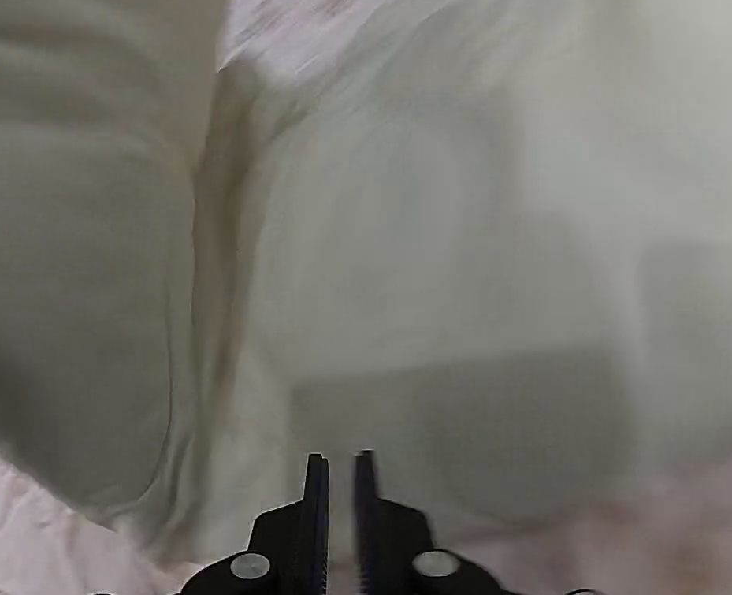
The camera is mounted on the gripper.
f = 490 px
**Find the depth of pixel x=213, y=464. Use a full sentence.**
From where the picture was taken, pixel x=213, y=464 is about 21.1 cm away.

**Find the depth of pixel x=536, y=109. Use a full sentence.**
From where the picture was taken, pixel x=536, y=109 is about 21.9 cm away.

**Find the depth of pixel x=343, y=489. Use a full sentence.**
From where the picture was taken, pixel x=343, y=489 is about 17.7 cm away.

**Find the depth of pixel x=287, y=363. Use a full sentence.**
From where the picture was taken, pixel x=287, y=363 is about 22.2 cm away.

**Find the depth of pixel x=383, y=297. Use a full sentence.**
From where the picture was taken, pixel x=383, y=297 is about 21.2 cm away.

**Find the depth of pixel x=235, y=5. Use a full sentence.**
From where the picture was taken, pixel x=235, y=5 is about 68.8 cm away.

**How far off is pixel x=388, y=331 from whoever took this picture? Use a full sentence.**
Along the camera's viewing axis, pixel x=388, y=331 is 20.2 cm out.

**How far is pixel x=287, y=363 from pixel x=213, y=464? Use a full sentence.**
The 3D distance between pixel x=287, y=363 and pixel x=213, y=464 comes to 5.9 cm.

